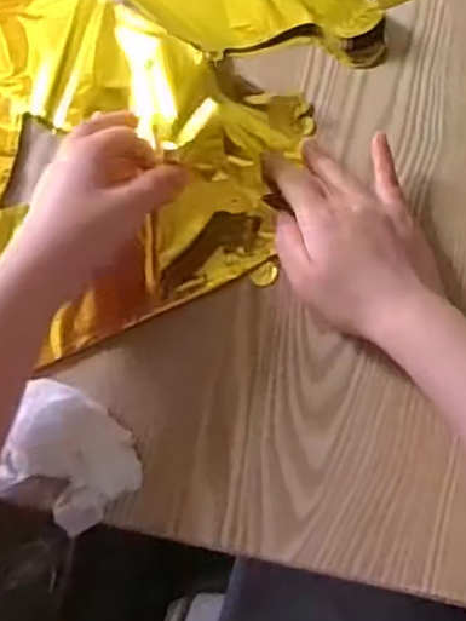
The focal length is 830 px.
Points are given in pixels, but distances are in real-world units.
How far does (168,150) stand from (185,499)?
192 millimetres

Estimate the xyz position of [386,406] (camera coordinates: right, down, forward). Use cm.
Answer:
(8.6, 5.1, 46.8)

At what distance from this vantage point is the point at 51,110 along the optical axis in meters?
0.557

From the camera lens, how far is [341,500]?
454 mm

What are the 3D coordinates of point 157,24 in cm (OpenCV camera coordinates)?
(-5.4, -20.1, 56.5)

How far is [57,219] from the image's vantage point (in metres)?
0.431

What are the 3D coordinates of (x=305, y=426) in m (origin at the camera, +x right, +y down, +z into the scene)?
(0.041, 0.062, 0.470)

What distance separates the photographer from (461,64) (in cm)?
54.3

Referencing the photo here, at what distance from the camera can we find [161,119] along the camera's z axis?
0.528 meters

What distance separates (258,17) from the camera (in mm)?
567

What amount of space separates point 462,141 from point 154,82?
20.8 cm

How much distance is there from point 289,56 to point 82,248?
21.9 centimetres

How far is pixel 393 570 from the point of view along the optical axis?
0.441 m

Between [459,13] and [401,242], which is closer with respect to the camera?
[401,242]

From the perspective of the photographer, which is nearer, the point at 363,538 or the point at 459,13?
the point at 363,538

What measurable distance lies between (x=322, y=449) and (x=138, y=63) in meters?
0.277

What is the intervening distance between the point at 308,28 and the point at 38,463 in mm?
329

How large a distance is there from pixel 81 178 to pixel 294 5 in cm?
22.5

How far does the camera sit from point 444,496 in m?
0.450

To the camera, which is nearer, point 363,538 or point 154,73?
point 363,538

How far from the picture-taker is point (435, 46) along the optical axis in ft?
1.808
